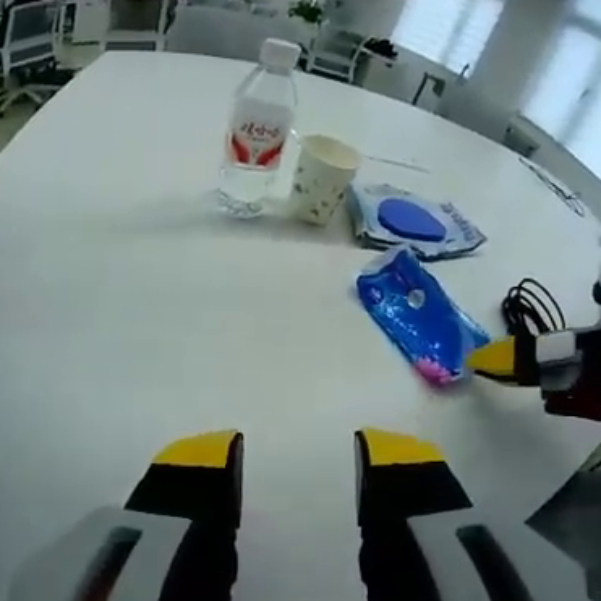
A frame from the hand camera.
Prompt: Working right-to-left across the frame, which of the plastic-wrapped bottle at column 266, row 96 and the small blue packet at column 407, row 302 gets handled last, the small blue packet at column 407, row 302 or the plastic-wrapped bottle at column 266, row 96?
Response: the plastic-wrapped bottle

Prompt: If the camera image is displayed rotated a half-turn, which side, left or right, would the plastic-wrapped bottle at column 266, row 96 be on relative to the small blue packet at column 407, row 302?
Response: right

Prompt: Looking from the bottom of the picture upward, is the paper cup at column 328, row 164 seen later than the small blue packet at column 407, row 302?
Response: yes

